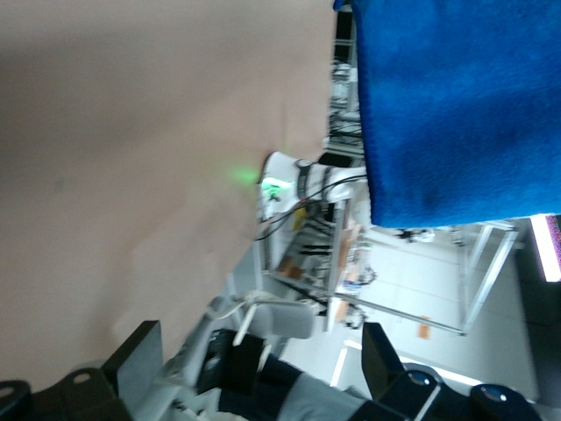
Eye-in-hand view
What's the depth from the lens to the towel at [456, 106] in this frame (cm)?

18.8 centimeters

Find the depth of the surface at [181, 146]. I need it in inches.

26.5 inches

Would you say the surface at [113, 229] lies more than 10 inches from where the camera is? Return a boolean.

true

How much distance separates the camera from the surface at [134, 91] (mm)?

535 millimeters

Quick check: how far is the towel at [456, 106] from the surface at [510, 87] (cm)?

2.9 centimeters

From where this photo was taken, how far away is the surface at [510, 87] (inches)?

7.2 inches

